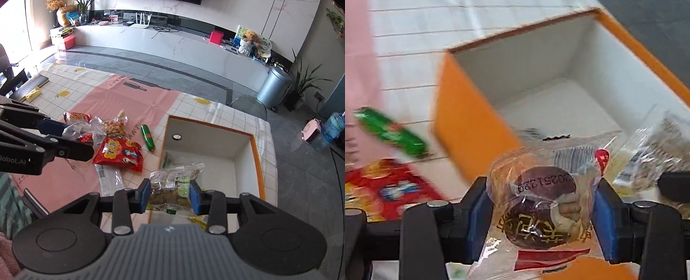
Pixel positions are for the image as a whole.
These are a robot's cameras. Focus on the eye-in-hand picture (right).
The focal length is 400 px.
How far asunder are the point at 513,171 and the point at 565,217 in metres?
0.024

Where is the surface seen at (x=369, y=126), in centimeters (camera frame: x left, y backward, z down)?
(14.7, -38.0, -1.1)

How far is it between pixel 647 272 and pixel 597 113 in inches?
17.02

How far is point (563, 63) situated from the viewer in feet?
1.596

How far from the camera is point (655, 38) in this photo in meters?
1.401

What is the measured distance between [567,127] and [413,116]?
0.176 meters

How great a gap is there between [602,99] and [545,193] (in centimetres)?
37.9

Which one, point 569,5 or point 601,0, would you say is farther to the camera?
point 601,0

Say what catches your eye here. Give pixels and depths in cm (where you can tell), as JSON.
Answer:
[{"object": "clear pastry packet", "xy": [542, 201]}, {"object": "orange box", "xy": [485, 132], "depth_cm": 32.1}]

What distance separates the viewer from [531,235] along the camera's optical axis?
132 mm

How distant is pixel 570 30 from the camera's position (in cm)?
43.2

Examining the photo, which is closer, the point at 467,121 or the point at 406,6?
the point at 467,121

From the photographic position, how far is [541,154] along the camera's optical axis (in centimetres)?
14.2

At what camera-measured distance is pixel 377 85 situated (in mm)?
427

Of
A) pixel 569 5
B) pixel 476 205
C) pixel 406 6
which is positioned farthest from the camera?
pixel 569 5

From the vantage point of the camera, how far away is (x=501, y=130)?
0.982 ft

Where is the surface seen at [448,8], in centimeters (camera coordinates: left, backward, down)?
(9.8, -53.4, -18.2)

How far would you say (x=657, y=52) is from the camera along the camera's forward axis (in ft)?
4.395
